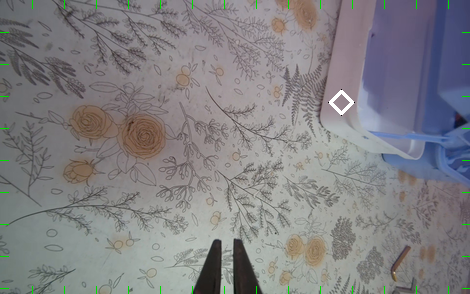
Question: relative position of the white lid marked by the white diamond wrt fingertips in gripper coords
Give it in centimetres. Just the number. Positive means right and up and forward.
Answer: 14.3, 5.0, 14.5

